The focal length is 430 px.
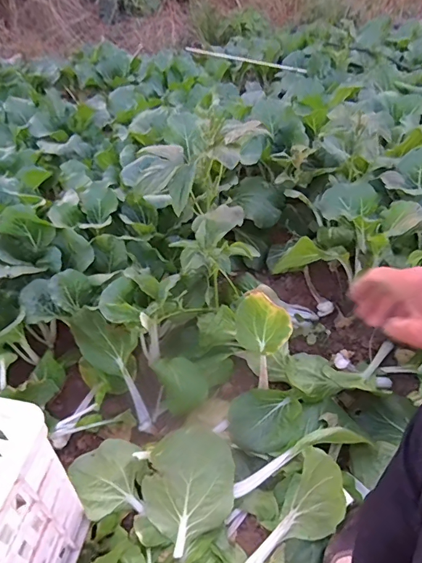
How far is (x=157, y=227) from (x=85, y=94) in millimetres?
1132

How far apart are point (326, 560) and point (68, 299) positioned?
570mm

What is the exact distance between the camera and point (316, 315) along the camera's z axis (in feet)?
3.107

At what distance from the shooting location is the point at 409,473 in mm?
392

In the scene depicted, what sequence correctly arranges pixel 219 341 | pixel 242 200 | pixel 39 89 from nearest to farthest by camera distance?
pixel 219 341, pixel 242 200, pixel 39 89

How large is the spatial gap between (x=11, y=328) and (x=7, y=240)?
0.622 ft

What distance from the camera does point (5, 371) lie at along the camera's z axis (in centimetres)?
74.6

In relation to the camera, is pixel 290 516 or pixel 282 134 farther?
pixel 282 134

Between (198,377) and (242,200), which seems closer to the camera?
(198,377)

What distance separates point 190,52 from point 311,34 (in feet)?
1.777

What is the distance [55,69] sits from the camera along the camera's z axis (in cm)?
162.9

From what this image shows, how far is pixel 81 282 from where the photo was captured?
0.746m

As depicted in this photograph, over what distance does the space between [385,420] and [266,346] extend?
0.891 ft

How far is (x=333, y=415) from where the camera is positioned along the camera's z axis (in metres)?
0.723

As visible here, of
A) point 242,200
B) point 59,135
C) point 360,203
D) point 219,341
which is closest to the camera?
point 219,341

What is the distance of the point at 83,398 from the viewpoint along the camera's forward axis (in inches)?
31.03

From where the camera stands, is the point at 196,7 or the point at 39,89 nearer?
the point at 39,89

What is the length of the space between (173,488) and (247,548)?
14.4cm

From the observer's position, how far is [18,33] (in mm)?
2409

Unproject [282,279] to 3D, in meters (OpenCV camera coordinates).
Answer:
(0.168, -0.004, 1.006)

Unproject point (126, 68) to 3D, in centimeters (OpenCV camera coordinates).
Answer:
(-31.6, -79.2, 168.2)

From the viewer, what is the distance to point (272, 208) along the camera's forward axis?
1.035 metres

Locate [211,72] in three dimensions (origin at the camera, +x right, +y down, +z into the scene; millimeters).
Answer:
(6, -811, 1743)
